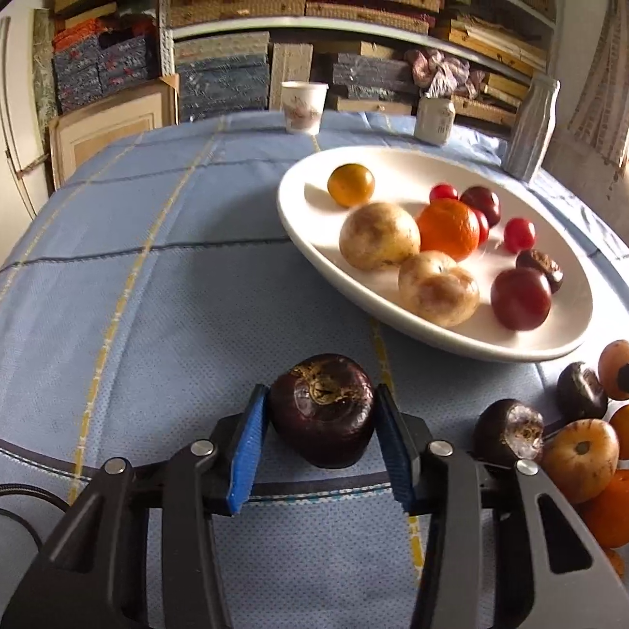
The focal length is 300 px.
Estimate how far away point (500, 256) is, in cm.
21.1
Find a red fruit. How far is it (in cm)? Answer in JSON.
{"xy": [479, 197], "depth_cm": 20.6}
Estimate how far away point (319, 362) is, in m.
0.12
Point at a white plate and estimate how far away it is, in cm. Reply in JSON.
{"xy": [312, 219], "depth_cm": 20.1}
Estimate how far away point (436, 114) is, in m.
0.38
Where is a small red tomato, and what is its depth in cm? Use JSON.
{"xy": [519, 230], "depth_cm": 20.0}
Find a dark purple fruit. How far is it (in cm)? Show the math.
Pixel: (320, 405)
Edge pixels: (269, 412), (371, 410)
Apparent size = √((371 − 269)² + (412 − 410)²) = 102 px
Physical size ≈ 3.8 cm
Distance from the camera = focal length × physical size / apparent size = 300 × 3.8 / 102 = 11.2 cm
